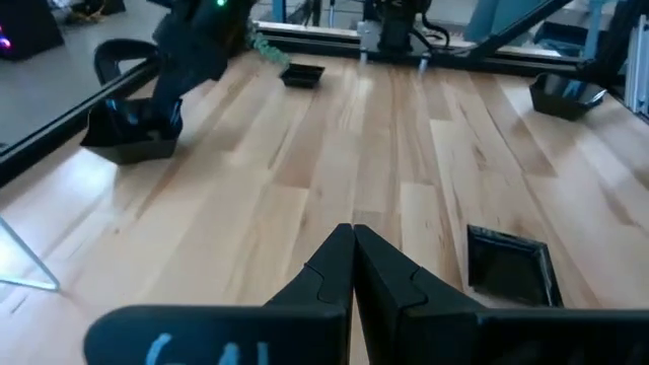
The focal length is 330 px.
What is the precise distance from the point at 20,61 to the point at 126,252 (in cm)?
364.9

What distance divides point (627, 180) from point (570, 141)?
0.083 meters

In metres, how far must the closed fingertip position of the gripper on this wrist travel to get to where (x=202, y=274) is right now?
0.176

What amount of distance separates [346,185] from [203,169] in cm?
14.8

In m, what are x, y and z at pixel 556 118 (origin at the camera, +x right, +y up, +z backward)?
(0.338, 0.100, -0.479)

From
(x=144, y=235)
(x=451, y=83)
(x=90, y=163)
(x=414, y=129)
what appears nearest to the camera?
(x=144, y=235)

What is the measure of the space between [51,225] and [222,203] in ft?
0.454

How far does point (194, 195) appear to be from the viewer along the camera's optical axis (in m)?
0.309

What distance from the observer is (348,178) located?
34.2cm

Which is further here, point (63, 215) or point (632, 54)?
point (632, 54)

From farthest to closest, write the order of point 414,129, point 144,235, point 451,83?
point 451,83 > point 414,129 > point 144,235

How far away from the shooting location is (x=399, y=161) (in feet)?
1.213

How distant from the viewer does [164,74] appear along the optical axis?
342mm

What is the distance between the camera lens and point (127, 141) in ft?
1.133

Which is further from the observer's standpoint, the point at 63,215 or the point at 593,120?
the point at 593,120

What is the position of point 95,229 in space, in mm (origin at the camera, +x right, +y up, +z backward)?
(-192, -36, -270)

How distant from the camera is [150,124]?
365 millimetres

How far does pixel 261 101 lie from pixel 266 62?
15.7 centimetres

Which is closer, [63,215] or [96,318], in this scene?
[96,318]

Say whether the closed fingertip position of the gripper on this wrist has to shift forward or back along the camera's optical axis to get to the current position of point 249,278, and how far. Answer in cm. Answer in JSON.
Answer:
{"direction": "forward", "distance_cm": 13.4}

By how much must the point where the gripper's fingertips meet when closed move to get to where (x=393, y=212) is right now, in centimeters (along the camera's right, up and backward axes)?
(5.2, -0.5, -19.6)

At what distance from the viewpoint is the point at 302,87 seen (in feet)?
1.668

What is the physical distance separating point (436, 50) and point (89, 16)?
468.1 cm

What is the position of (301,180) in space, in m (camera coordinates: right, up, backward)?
(-0.026, 0.005, -0.334)

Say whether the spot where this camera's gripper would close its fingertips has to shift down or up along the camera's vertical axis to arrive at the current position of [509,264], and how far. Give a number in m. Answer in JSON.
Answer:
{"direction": "down", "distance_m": 0.043}

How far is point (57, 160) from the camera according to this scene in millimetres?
335

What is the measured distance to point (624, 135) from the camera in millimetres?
449
